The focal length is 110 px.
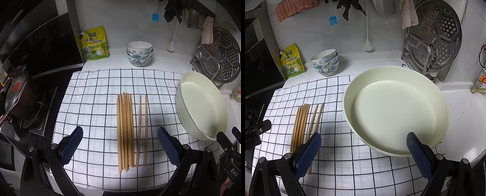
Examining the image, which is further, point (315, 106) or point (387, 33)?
point (387, 33)

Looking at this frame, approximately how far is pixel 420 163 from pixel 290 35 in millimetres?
651

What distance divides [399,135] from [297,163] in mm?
245

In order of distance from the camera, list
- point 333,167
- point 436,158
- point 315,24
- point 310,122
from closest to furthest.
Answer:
point 436,158
point 333,167
point 310,122
point 315,24

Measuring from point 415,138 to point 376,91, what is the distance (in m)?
0.274

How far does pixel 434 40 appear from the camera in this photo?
28.8 cm

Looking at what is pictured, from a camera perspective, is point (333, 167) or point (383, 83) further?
point (383, 83)

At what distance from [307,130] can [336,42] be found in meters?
0.420

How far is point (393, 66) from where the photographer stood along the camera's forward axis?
0.354 meters

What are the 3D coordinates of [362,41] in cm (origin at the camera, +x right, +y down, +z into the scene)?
(-1.4, -28.6, 48.0)

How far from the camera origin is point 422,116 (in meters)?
0.284

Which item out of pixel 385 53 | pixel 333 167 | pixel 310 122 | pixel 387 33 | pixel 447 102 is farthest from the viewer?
pixel 385 53

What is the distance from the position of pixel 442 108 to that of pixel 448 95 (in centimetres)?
19.0

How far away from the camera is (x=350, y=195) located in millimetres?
171

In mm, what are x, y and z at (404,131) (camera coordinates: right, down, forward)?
(102, 87, 258)

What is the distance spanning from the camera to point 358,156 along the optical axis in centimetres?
24.3

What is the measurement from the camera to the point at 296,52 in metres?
0.444

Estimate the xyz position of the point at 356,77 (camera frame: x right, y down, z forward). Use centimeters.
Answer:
(-2.8, -6.1, 31.7)

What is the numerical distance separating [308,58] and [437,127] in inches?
25.56

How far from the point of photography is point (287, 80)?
489 mm

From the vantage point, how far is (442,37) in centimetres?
24.2

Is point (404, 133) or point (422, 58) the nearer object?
point (404, 133)

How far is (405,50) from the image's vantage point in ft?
1.696
